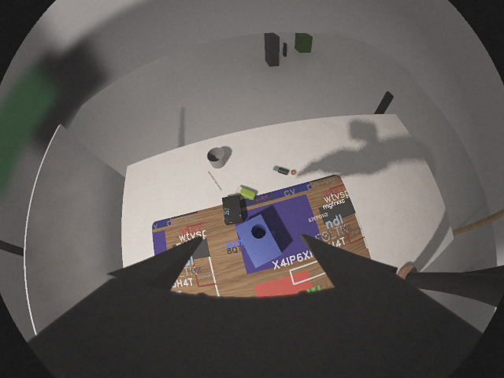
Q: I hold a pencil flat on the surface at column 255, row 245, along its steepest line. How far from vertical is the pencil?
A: ~90°
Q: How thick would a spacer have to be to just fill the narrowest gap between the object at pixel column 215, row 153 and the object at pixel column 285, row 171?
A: ~0.136 m
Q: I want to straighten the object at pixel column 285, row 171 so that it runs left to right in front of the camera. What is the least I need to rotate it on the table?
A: ~22°
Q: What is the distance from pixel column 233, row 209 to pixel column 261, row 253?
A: ~0.130 m
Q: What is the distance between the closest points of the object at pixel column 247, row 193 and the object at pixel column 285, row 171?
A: ~0.082 m
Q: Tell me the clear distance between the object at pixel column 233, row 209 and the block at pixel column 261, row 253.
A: ~0.014 m
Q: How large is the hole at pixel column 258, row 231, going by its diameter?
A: ~0.031 m
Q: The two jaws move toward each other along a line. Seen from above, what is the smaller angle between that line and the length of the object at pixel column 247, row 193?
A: ~25°
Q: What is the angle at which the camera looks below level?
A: ~67°
